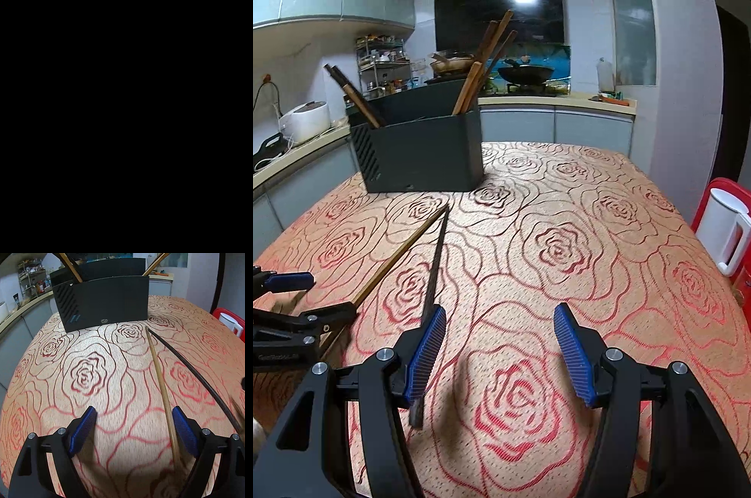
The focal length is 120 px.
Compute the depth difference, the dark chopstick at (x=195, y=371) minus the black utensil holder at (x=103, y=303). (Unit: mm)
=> -71 mm.
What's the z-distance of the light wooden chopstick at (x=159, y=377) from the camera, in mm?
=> 147 mm.
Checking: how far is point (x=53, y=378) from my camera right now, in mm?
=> 162 mm.
